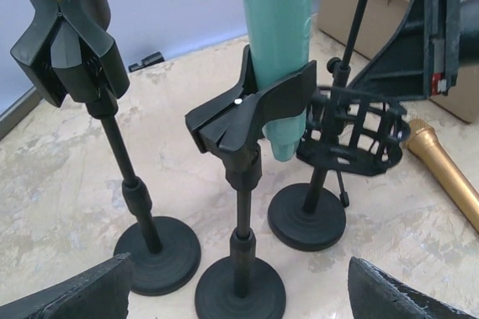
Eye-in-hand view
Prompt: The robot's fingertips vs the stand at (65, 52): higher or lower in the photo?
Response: The robot's fingertips are lower in the photo.

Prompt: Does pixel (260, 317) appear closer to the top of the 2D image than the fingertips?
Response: No.

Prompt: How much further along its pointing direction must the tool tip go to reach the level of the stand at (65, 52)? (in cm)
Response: I'd say 11.0 cm.

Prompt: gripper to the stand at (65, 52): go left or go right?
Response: For the stand at (65, 52), it's left.

